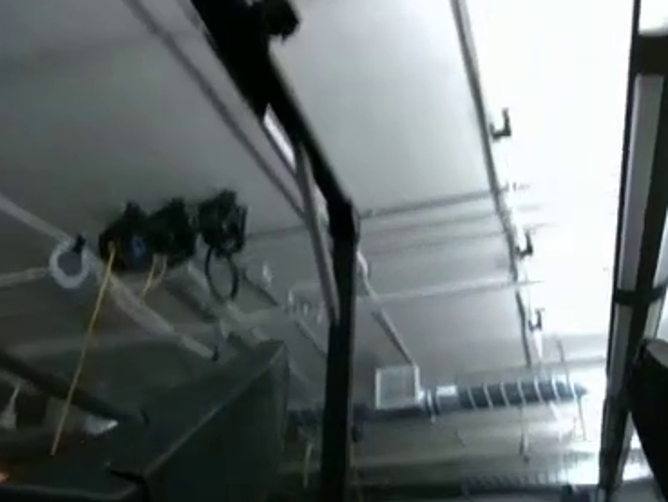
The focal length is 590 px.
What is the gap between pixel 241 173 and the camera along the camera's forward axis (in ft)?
9.634

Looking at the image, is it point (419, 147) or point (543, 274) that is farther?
point (543, 274)

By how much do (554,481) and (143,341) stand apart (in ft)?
11.312

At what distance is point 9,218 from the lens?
325.9 centimetres

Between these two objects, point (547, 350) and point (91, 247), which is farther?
point (547, 350)

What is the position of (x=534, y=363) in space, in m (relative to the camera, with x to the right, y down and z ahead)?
(1.465, 0.817, 4.097)

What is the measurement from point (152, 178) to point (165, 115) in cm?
45.7

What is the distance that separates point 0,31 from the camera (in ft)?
7.628

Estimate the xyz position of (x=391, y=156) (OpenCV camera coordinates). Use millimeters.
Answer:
(281, -444, 2758)

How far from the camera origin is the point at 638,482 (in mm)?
4588

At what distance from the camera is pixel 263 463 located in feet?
0.322

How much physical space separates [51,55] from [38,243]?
1.394 m

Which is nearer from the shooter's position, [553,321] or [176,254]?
[176,254]

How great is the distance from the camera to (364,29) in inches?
85.47

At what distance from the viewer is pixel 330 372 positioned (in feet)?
3.175

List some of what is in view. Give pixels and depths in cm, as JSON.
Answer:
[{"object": "ceiling", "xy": [455, 475], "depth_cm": 490.5}]

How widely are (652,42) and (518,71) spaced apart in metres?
1.020

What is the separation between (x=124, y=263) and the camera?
333.4 cm
